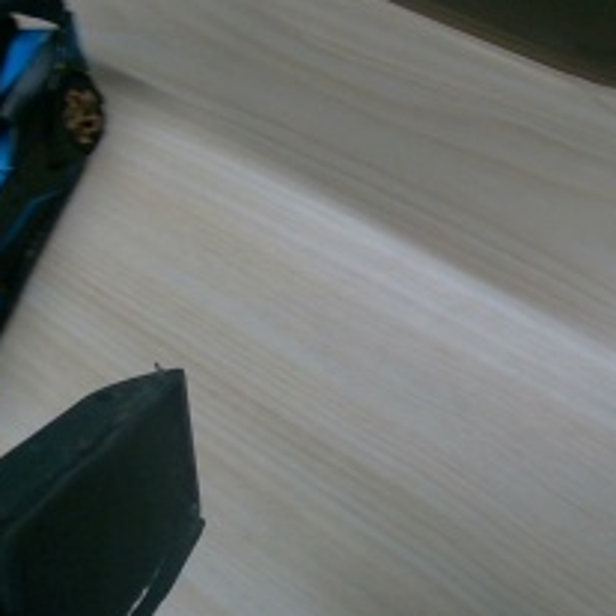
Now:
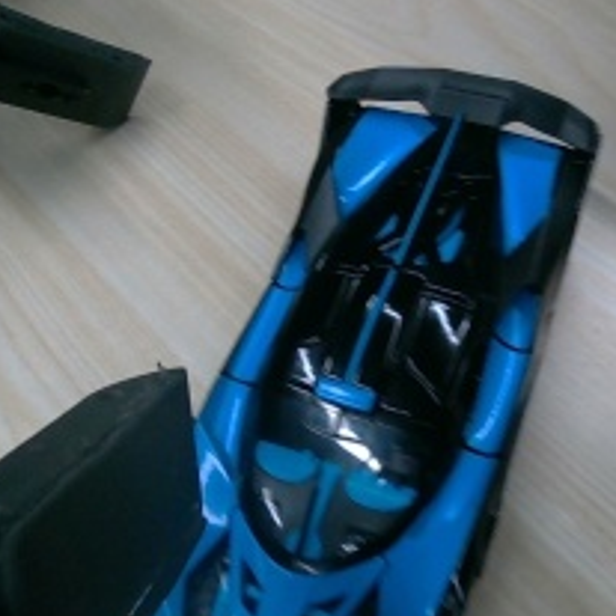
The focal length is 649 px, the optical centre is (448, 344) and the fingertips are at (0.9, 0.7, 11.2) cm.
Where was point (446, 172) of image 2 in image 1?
out of view
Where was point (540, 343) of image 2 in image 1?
[48, 178]
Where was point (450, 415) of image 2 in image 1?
out of view
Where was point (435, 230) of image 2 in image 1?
out of view
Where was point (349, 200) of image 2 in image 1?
out of view
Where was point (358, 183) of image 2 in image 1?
out of view
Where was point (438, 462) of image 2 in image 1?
out of view
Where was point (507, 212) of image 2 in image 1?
[1, 77]
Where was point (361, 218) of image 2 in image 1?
out of view
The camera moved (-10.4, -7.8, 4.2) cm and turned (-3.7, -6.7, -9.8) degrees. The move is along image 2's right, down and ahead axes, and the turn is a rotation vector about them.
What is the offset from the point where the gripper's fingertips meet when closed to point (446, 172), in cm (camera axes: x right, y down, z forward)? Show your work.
In image 1: out of view, so can't triangulate
Depth ≈ 15.0 cm
Right of the camera = (x - centre x) * depth / focal length = (446 - 448) * 15.0 / 649 = 0.0 cm
Down from the camera = (y - centre y) * depth / focal length = (172 - 344) * 15.0 / 649 = -4.0 cm
Offset = (right, down, depth) - fingertips = (0.0, -4.0, 15.0) - (0.9, 0.7, 11.2) = (-0.9, -4.7, 3.8) cm
Would the fingertips close on that exact spot? no
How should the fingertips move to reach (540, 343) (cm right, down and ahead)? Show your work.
In image 1: (48, 178)
Lens distortion: small
With the camera's turn undone = (48, 178) rotated by (3.7, 6.7, 9.8) degrees = (174, 87)
Parallax in x = 174 - 540 = -366 px
Pixels from centre = 174 - 448 = -274 px
Depth = (focal length * move right - pixels from centre * move ahead) / parallax = (649 * (-10.4) - (-274) * 4.2) / (-366) = (-6749.6 - (-1150.8)) / (-366) = -5598.8 / (-366) = 15.3 cm
Right of the camera = (x - centre x) * depth / focal length = (540 - 448) * 15.3 / 649 = 2.2 cm
Down from the camera = (y - centre y) * depth / focal length = (343 - 344) * 15.3 / 649 = 0.0 cm
Offset = (right, down, depth) - fingertips = (2.2, 0.0, 15.3) - (0.9, 0.7, 11.2) = (1.3, -0.7, 4.1) cm
Would the fingertips close on that exact spot? no
